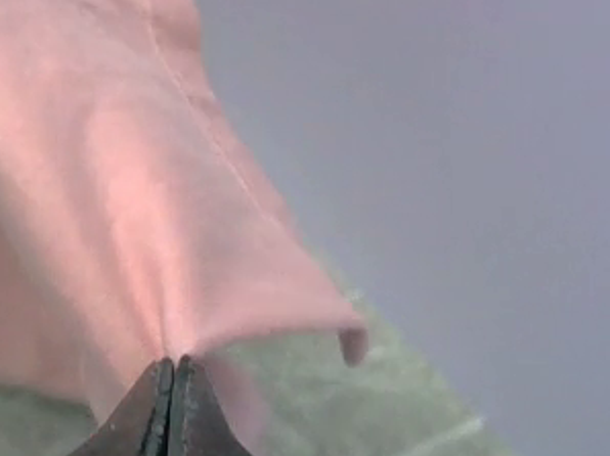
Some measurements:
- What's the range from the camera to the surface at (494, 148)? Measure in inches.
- Approximately 22.5 in.
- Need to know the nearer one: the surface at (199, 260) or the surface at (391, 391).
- The surface at (199, 260).
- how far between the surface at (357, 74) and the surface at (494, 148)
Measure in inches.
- Approximately 4.7 in.
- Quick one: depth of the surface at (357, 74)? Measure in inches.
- Approximately 24.5 in.
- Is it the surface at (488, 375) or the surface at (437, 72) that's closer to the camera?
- The surface at (437, 72).
